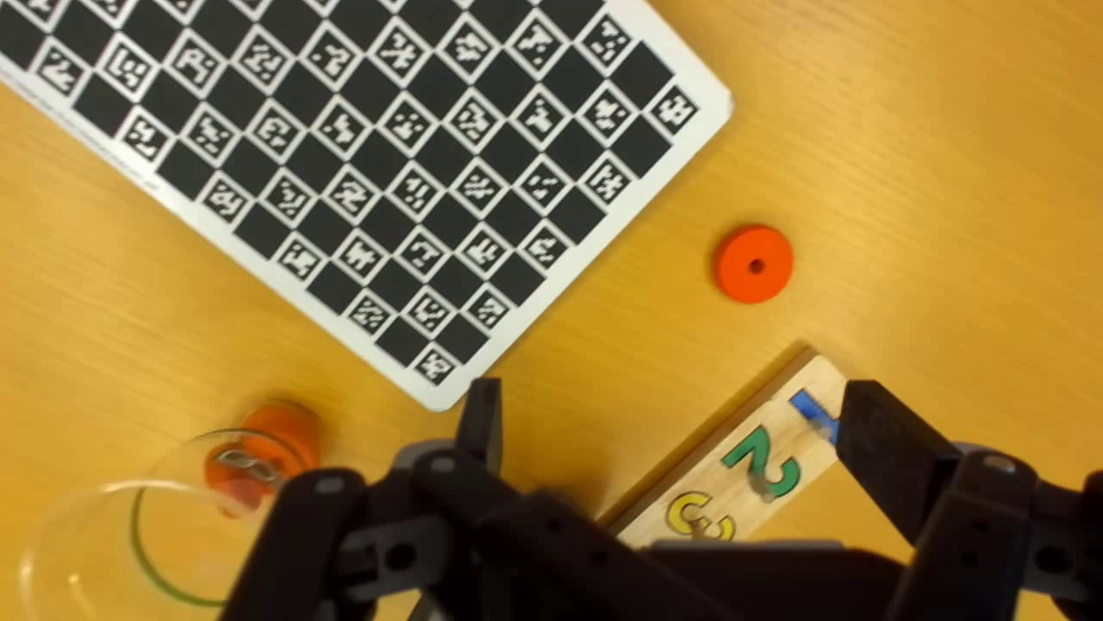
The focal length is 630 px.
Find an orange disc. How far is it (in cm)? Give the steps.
Pixel: (756, 253)
Edges: (754, 226), (754, 303)
Size in pixels = 303 - 226 = 77 px
True size ≈ 3.7 cm
Distance = focal length × true size / size in pixels = 630 × 3.7 / 77 = 30.3 cm
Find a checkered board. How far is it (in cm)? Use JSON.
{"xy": [411, 149], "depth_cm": 27.3}
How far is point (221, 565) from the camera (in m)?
0.325
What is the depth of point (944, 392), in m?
0.332
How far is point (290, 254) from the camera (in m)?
0.289
